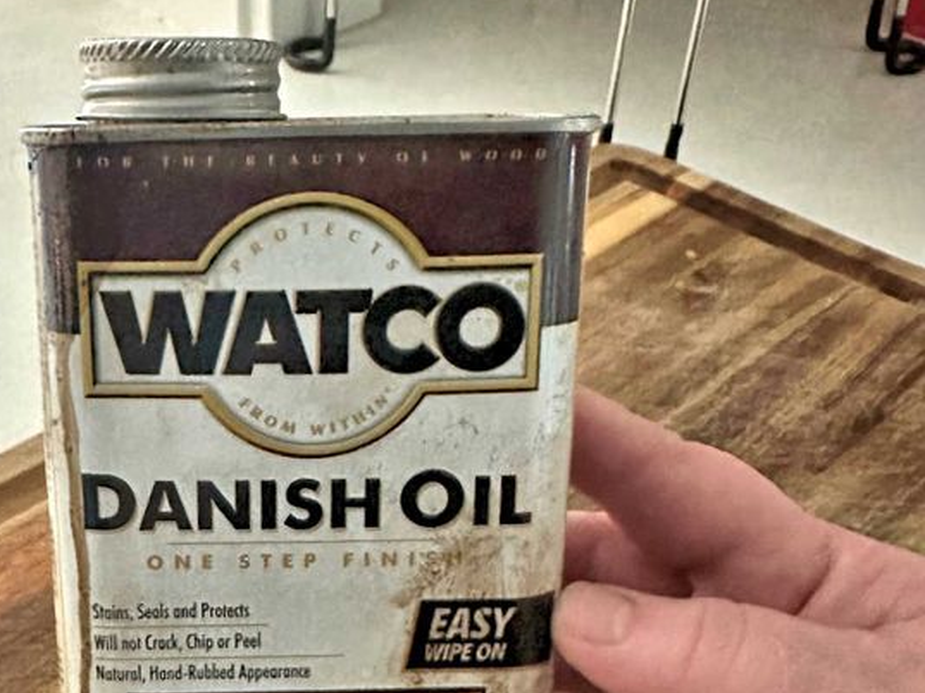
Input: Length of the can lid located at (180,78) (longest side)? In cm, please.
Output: 3.4 centimeters
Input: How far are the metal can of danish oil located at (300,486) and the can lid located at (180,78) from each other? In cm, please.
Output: 7.6 centimeters
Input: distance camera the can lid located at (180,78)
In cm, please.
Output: 37.9 centimeters
